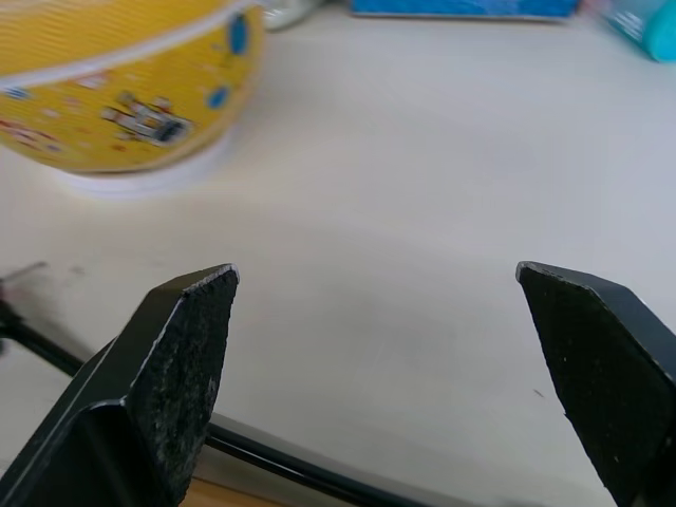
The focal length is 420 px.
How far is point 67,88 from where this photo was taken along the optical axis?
0.161 meters

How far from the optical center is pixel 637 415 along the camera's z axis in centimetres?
6.2

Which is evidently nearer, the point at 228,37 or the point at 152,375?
the point at 152,375

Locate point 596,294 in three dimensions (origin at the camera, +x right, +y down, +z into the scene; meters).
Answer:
(0.047, 0.007, 0.072)

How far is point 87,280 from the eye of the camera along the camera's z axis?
0.629 ft

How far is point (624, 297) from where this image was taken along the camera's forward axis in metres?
0.071

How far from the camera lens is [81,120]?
17.5 cm

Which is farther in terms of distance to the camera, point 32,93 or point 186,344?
point 32,93

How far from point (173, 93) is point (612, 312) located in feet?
0.603

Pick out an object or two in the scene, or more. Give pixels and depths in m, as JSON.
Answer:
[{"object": "ball", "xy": [117, 74], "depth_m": 0.164}]

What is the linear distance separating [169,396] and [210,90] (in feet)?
0.552

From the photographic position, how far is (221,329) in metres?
0.088

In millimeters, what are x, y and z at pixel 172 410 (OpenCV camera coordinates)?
(-26, 25, 66)

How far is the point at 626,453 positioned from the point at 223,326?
0.252ft

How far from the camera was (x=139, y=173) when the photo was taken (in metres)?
0.230

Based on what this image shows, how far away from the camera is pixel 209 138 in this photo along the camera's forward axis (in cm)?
23.8

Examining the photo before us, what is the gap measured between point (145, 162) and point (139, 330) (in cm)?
17.5

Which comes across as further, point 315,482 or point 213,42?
point 213,42
